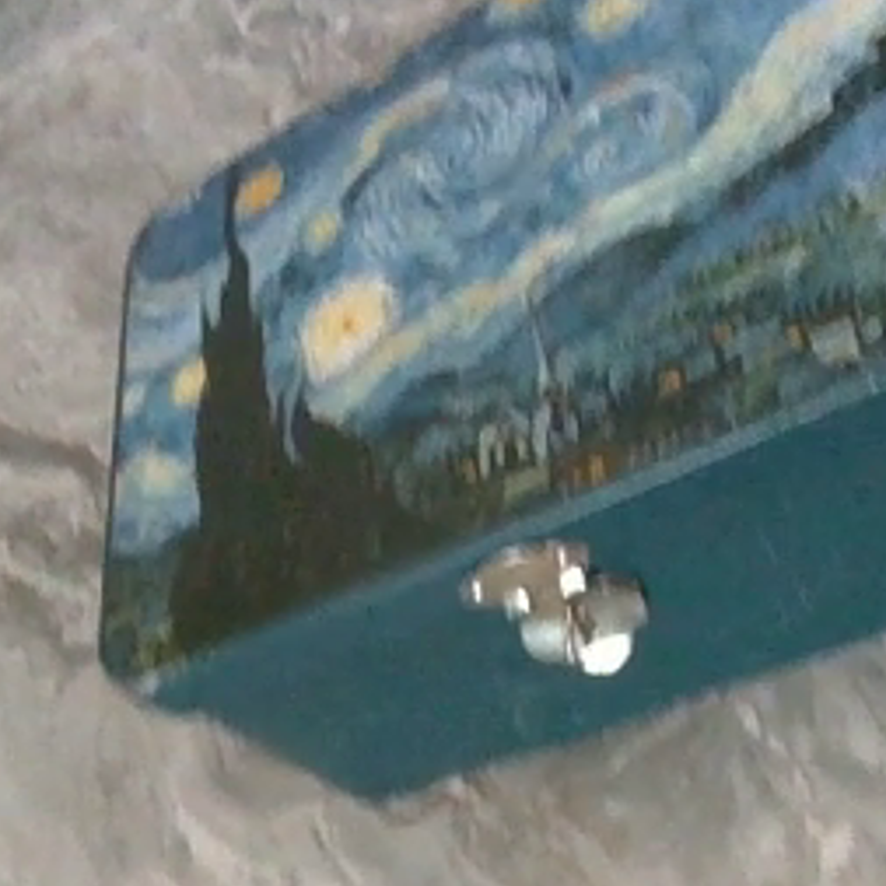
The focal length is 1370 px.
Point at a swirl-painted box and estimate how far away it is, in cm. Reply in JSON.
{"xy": [656, 295], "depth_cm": 21.4}
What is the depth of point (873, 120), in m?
0.203
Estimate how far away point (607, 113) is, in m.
0.239
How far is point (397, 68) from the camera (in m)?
0.282
